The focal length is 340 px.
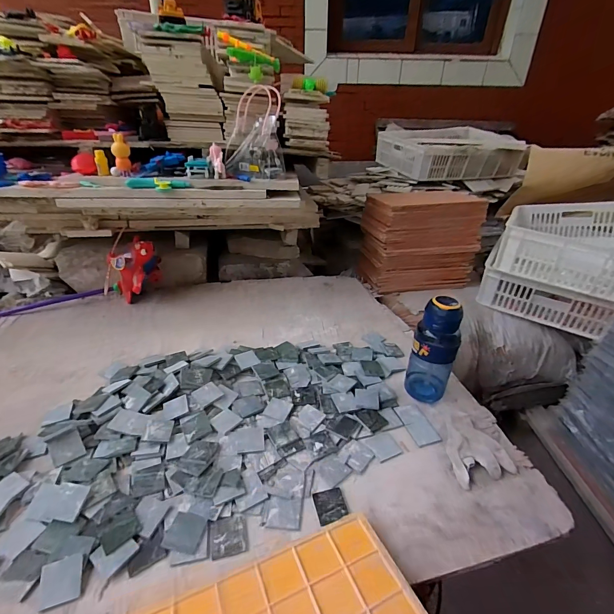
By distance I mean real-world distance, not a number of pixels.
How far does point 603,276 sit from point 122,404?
1284 mm

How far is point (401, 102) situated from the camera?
2.20 metres

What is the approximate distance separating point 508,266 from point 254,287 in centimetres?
81.4

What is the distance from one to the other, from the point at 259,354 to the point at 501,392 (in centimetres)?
85.5

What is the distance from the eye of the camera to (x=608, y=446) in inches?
38.43

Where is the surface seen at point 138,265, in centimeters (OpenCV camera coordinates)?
(-49.9, -12.3, 101.1)

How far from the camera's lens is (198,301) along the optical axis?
1.11m

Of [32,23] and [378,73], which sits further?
[378,73]

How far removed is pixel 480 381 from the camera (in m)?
1.13

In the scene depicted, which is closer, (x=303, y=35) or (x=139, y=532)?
(x=139, y=532)

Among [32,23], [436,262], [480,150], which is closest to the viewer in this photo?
[32,23]

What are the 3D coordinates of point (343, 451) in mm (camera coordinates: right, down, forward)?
(67, 262, 621)

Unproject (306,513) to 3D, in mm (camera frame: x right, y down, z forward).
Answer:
(0, 320, 530)

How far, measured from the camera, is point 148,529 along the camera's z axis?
0.51 meters

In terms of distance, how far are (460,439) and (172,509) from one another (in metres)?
0.50

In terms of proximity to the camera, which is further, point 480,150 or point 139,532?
point 480,150

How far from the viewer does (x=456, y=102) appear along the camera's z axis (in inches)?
85.50

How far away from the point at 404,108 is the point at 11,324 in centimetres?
235.4

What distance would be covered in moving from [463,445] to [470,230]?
766 millimetres

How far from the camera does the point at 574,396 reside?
107.8cm

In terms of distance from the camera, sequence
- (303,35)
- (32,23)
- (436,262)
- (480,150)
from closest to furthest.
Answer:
(32,23)
(436,262)
(480,150)
(303,35)

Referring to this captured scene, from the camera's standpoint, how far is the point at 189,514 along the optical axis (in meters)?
0.53

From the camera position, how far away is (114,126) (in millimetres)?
954
